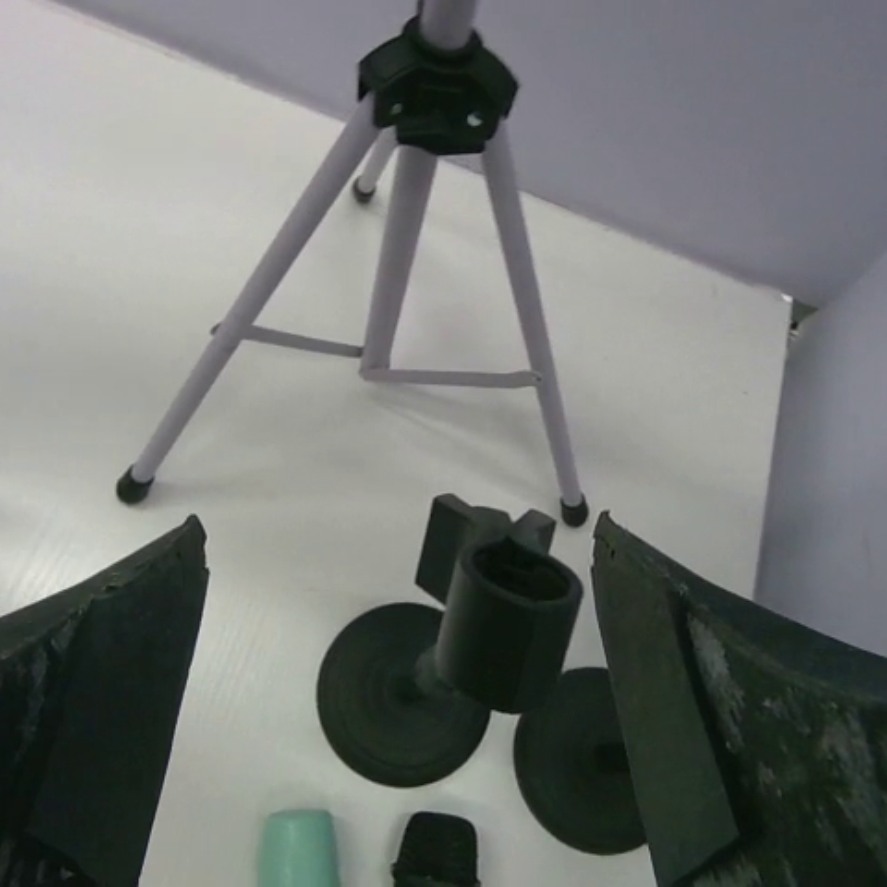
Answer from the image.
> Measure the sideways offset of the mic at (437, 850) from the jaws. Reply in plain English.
Centering the tool tip on the mic at (437, 850) calls for a sideways translation of 0.011 meters to the right.
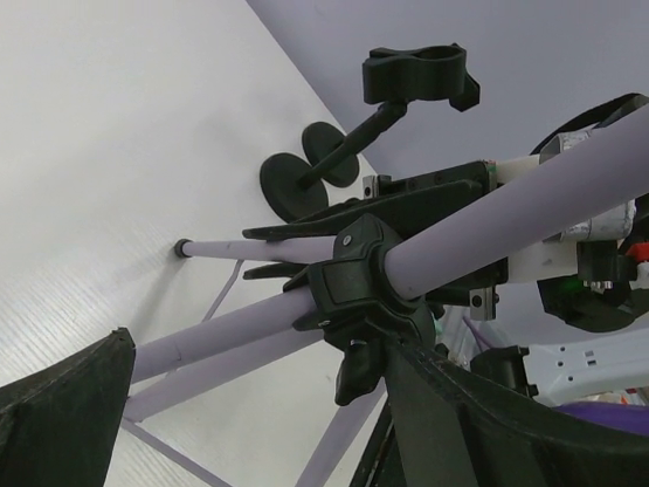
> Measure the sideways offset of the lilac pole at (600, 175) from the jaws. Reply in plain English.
Centering the tool tip on the lilac pole at (600, 175) calls for a sideways translation of 0.113 meters to the right.
